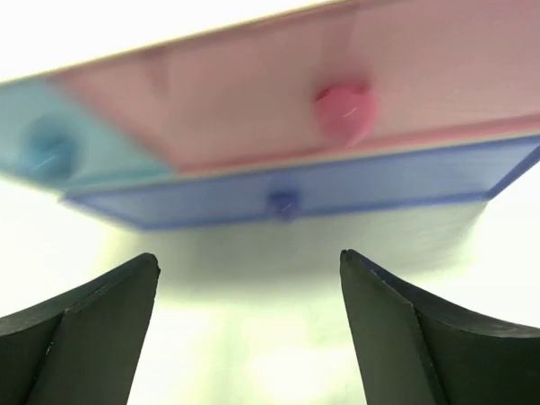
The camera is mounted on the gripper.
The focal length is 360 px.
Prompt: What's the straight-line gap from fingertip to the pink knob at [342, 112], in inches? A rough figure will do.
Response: 3

